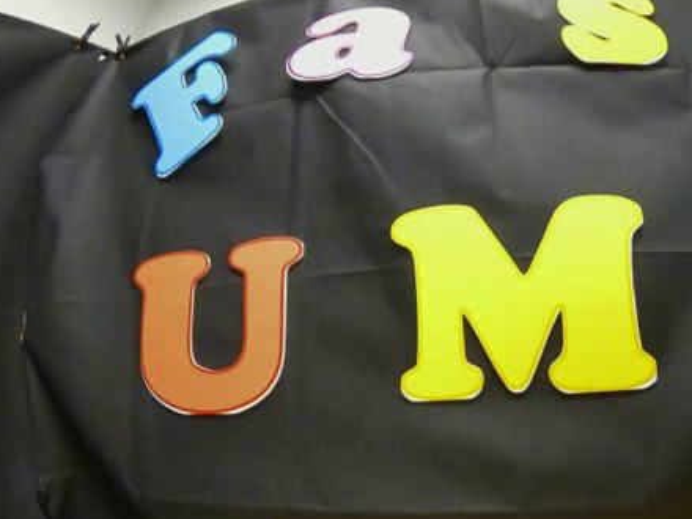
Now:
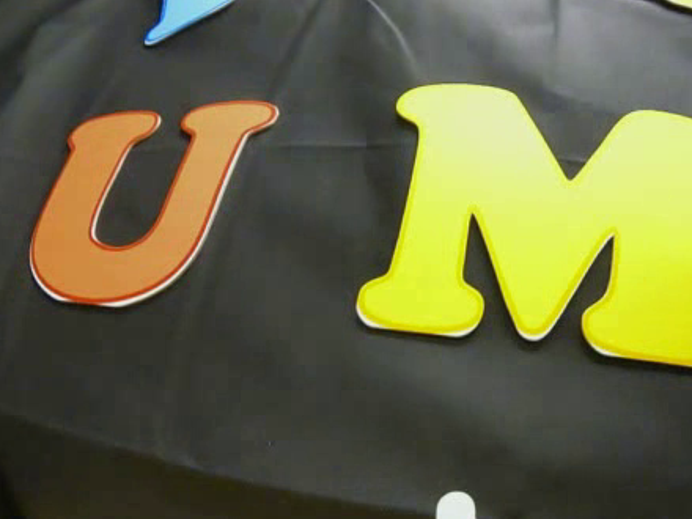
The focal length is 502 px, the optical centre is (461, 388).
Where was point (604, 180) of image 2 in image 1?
[548, 268]
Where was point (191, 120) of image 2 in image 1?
[236, 258]
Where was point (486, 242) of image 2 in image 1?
[476, 332]
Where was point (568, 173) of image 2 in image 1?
[522, 268]
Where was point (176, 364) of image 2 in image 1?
[292, 444]
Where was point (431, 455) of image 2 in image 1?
[470, 477]
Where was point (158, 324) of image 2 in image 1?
[268, 420]
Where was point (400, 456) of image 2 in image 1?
[451, 481]
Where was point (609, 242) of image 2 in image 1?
[559, 316]
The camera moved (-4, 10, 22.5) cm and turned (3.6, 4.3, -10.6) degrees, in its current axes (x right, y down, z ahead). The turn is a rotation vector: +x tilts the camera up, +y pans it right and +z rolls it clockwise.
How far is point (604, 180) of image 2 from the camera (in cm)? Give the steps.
In image 1: (548, 268)
Lens distortion: too large to triangulate
Depth ≈ 41.8 cm
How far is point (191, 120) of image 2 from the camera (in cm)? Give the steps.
In image 1: (236, 258)
Lens distortion: too large to triangulate
Depth ≈ 40.7 cm
